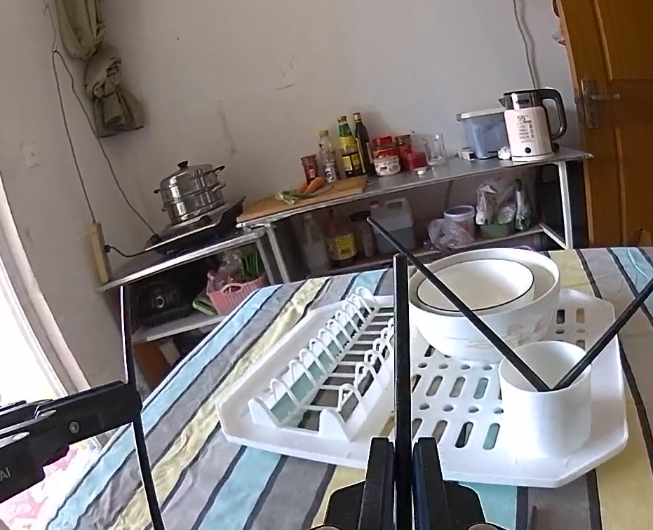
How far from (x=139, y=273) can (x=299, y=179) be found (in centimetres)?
75.6

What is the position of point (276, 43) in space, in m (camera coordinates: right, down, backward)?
(-0.241, -0.946, -1.665)

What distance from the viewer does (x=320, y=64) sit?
1.67 metres

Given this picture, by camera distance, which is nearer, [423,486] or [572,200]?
[423,486]

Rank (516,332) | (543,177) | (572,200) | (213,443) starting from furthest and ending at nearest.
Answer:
1. (543,177)
2. (572,200)
3. (213,443)
4. (516,332)

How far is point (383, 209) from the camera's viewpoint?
1.69 metres

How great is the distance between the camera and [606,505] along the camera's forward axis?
8.15 inches

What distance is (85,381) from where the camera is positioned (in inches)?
54.31

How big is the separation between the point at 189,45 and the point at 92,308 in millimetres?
1173

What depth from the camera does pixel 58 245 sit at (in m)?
1.38

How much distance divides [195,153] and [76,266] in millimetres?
715

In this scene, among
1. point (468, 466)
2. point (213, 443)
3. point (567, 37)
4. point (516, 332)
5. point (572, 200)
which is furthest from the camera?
point (572, 200)

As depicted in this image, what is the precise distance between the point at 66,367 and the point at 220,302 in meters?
0.65

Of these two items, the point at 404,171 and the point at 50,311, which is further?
the point at 404,171

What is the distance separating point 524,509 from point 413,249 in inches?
60.22

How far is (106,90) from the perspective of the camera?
164.5 centimetres

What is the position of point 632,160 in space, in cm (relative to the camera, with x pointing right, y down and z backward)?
(109.1, -44.6, -127.7)

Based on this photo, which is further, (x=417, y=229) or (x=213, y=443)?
(x=417, y=229)

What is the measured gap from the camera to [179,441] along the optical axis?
0.43 metres

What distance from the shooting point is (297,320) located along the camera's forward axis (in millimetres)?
638

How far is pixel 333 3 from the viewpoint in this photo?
5.181 ft

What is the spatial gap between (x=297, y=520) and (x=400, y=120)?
1.65 m

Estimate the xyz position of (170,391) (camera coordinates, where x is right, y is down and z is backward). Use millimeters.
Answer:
(-219, 163, -549)
